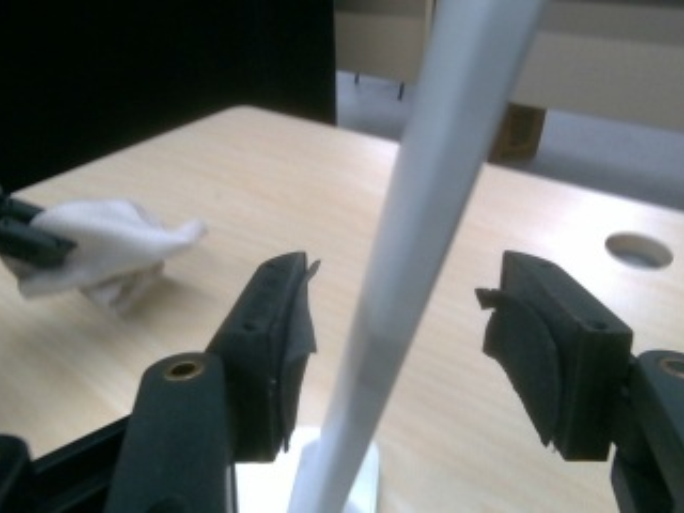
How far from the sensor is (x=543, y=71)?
1472 mm

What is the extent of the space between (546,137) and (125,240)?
2.200 metres

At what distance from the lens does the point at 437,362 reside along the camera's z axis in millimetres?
286

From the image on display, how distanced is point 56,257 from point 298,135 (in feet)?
1.180

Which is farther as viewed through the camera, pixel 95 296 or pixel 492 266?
pixel 492 266

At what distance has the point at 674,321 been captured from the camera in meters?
0.301

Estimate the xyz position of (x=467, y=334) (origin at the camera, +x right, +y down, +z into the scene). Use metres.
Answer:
(0.083, 0.051, 0.303)

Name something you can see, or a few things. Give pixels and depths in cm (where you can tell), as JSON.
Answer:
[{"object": "post", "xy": [424, 182]}, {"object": "cloth", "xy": [112, 246], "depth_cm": 29.1}]

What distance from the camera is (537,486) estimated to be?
22.0 centimetres

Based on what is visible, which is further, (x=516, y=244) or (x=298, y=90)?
(x=298, y=90)

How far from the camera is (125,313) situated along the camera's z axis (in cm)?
33.7

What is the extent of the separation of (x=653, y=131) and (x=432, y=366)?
2.421m

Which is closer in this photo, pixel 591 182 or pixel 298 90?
pixel 298 90

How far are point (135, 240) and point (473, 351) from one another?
223mm

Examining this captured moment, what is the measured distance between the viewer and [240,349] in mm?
69

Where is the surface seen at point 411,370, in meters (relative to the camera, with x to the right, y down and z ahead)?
(0.043, 0.070, 0.281)

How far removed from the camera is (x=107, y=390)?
28.3 centimetres

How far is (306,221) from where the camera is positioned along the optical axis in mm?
423
